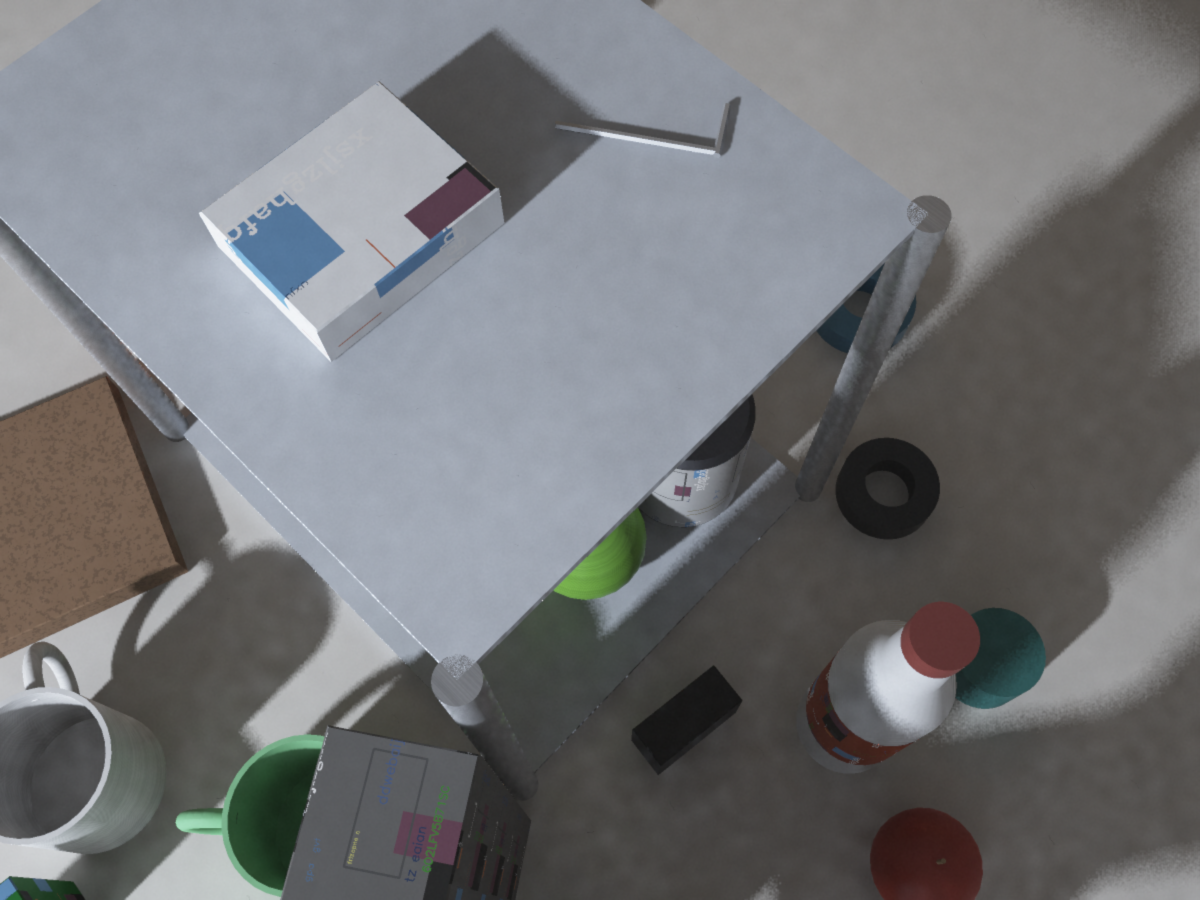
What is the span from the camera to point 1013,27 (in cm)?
91.4

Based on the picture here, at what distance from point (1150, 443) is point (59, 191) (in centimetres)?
66.9

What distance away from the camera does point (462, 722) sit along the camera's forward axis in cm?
43.4

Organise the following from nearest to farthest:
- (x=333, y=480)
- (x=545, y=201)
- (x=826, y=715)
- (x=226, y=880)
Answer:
(x=333, y=480)
(x=545, y=201)
(x=826, y=715)
(x=226, y=880)

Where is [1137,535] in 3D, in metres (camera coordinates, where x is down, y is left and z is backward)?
(0.055, -0.348, -0.757)

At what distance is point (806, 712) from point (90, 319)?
1.503 feet

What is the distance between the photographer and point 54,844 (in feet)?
2.06

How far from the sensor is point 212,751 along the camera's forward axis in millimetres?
712

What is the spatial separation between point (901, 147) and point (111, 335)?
0.57m

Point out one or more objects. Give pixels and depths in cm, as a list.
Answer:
- mug [71,765]: 70.5 cm

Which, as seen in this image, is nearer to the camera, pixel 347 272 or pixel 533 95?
pixel 347 272

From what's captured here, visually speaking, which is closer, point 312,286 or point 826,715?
point 312,286

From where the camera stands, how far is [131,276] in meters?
0.47

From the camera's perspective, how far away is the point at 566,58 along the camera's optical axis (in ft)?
1.66

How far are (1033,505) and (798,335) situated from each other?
15.07 inches

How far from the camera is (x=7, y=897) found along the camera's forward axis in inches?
23.88

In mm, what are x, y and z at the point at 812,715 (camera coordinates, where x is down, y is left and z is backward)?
(149, -120, -658)

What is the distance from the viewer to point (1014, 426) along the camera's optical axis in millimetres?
787
